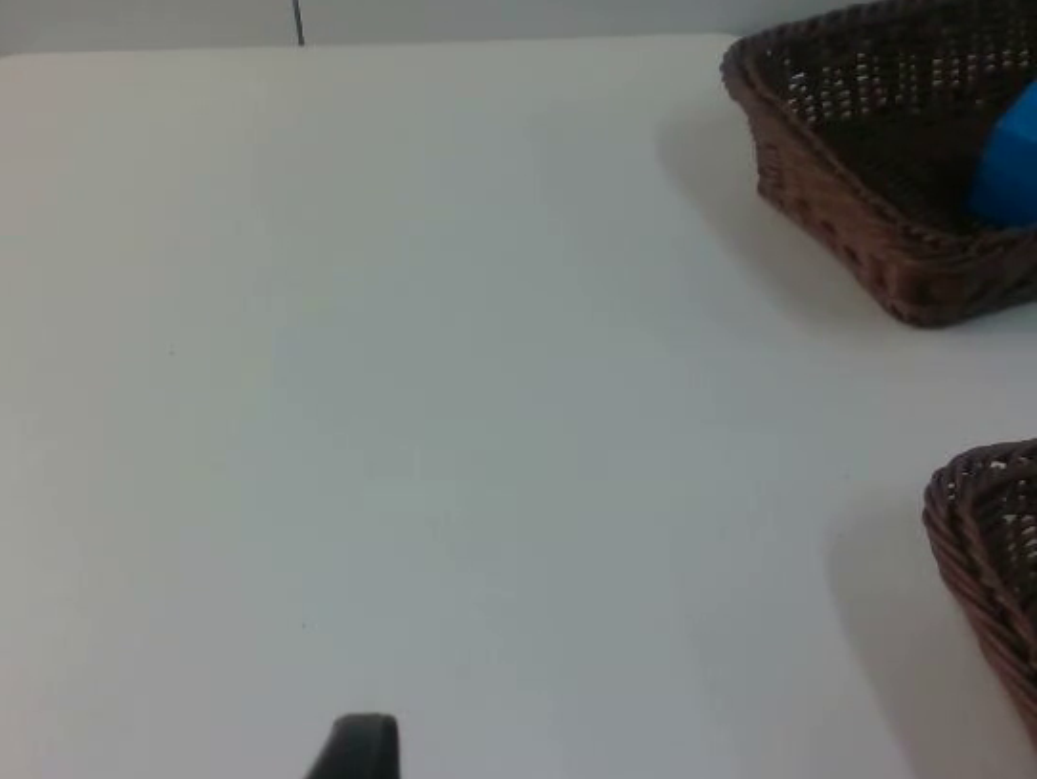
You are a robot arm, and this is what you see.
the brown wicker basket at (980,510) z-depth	17.0 in
